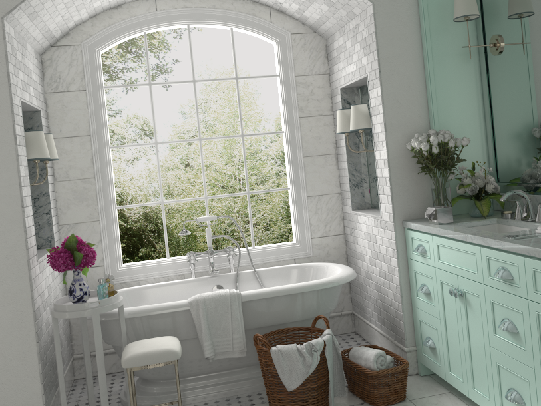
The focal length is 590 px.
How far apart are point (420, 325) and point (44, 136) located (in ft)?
9.84

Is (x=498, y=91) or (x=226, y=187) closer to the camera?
(x=498, y=91)

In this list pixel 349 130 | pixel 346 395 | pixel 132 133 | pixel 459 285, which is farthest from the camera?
pixel 132 133

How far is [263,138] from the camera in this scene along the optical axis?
10475mm

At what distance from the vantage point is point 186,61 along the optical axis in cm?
1015

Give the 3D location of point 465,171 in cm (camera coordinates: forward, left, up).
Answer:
(433, -145, 23)

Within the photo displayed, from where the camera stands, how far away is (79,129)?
5.02 meters

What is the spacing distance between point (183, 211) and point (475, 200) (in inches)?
269

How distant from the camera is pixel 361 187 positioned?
17.1 feet

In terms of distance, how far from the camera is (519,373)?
3070 millimetres

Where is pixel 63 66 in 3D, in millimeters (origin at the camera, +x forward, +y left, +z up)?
(4967, 1741, 1147)

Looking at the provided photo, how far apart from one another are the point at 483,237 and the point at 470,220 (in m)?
0.75

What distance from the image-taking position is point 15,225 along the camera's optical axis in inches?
151

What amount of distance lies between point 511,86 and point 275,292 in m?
2.19

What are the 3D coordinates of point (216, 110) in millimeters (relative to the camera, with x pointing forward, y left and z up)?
(10290, 943, 1627)

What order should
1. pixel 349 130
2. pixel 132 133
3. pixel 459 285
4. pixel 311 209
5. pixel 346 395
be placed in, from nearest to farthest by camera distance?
1. pixel 459 285
2. pixel 346 395
3. pixel 349 130
4. pixel 311 209
5. pixel 132 133

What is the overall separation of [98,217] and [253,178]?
554cm

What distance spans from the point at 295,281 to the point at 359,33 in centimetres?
214

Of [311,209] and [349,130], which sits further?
[311,209]

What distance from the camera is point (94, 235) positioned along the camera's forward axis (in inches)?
200

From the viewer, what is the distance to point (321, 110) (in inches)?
213

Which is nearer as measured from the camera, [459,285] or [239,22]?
[459,285]

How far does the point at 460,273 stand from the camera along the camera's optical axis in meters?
3.55
